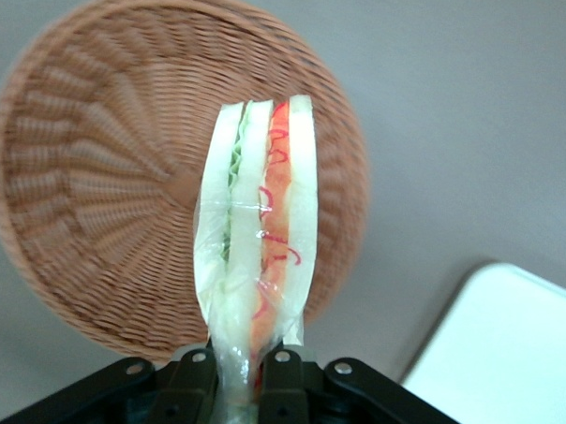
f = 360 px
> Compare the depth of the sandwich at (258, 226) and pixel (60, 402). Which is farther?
sandwich at (258, 226)
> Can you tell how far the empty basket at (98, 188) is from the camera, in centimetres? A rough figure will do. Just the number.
32
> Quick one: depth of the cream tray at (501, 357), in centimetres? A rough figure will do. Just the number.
36
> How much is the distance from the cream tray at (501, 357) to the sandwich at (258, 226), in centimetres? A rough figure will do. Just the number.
34
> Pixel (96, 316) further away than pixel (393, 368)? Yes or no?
no
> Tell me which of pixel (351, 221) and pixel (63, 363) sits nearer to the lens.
pixel (351, 221)
